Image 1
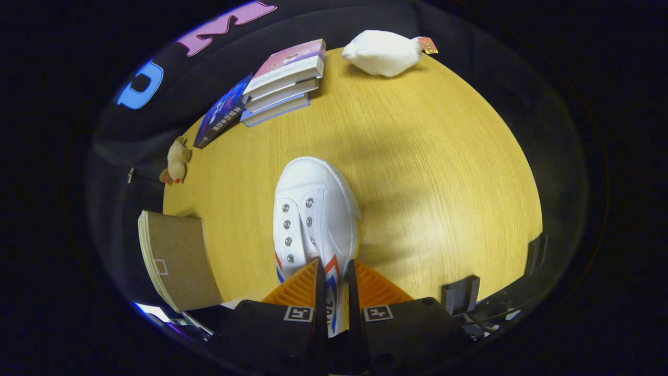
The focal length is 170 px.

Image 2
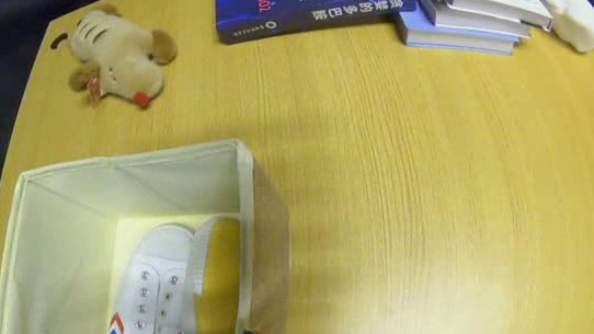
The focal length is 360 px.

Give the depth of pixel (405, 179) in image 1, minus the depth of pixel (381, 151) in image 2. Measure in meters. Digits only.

-0.161

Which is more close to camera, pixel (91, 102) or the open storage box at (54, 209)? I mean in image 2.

open storage box at (54, 209)

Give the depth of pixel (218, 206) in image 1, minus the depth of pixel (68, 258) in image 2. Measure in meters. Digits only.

0.046

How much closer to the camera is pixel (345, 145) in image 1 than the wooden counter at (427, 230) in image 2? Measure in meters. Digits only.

0.084

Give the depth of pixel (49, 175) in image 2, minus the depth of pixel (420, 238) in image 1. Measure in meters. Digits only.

0.038

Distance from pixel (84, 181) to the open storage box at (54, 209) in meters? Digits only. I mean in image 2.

0.063

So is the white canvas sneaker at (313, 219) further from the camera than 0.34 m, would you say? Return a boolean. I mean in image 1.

False

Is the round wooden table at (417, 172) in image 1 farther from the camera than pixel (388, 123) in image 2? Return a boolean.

False

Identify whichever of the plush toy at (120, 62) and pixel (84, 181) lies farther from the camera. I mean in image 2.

plush toy at (120, 62)

